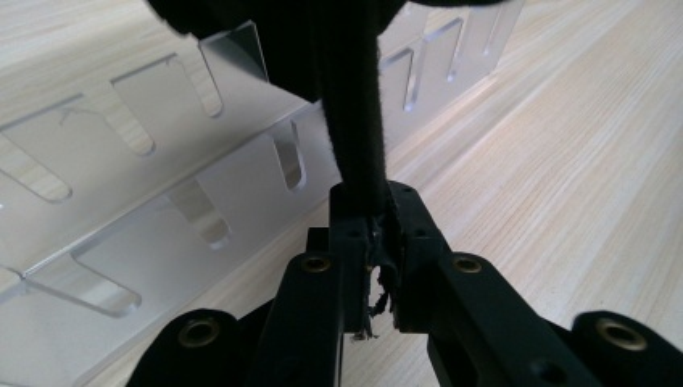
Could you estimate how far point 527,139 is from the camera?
0.22 meters

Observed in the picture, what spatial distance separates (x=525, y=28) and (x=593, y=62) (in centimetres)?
6.2

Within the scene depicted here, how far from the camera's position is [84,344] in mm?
118

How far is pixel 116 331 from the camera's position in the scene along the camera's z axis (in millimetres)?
127

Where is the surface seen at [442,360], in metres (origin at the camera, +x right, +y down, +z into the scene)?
(0.021, 0.034, 0.072)

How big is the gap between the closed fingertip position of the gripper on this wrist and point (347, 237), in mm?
33

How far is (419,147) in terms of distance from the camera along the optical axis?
214 millimetres

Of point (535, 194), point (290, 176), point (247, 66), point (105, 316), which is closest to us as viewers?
point (105, 316)

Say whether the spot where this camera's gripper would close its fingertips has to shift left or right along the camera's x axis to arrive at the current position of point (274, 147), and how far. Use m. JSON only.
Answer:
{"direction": "left", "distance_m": 0.034}

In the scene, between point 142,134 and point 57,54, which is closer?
point 142,134

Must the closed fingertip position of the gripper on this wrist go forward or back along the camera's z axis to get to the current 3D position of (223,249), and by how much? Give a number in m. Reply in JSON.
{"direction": "forward", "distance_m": 0.033}

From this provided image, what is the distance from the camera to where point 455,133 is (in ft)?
0.73

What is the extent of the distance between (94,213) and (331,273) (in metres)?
0.15

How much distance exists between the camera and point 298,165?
147mm

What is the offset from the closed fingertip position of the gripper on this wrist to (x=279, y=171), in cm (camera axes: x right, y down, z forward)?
(-3.4, -1.6, 2.6)

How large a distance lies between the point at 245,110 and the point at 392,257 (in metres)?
0.14

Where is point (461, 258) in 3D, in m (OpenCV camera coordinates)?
(0.026, 0.014, 0.075)

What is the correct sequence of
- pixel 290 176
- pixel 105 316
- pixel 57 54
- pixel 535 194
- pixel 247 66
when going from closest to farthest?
1. pixel 105 316
2. pixel 290 176
3. pixel 247 66
4. pixel 535 194
5. pixel 57 54

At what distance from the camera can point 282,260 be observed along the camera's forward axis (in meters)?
0.17

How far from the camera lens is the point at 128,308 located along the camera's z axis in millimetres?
124

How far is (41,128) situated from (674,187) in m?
0.31

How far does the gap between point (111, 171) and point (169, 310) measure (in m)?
0.07

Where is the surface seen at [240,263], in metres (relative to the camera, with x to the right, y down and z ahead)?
(-0.048, 0.033, 0.166)

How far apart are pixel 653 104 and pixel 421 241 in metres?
0.27

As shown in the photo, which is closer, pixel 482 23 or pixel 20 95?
pixel 482 23

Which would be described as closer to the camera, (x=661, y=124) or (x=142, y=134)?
(x=142, y=134)

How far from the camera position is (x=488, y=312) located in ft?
0.19
